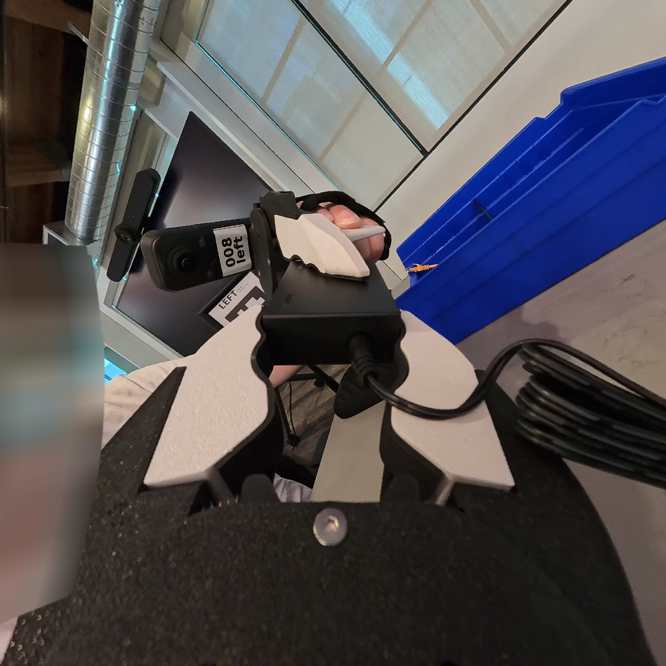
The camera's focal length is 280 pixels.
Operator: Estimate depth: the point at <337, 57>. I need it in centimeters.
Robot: 220.6 centimeters
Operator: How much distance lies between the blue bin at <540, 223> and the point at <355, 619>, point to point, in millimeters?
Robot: 316 millimeters
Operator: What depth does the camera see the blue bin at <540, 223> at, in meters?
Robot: 0.254 meters
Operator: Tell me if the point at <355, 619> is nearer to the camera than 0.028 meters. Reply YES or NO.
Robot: NO
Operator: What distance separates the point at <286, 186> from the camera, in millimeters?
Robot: 2466 millimeters
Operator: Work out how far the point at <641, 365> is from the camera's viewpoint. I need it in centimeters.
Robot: 18.4 centimeters
